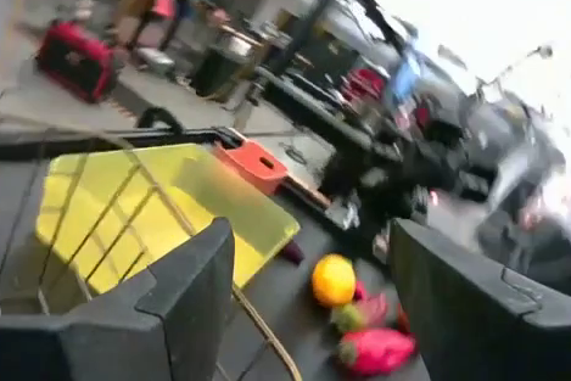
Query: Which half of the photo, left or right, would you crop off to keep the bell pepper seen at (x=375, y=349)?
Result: Left.
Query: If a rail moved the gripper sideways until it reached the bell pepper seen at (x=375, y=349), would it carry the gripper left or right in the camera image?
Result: Right.
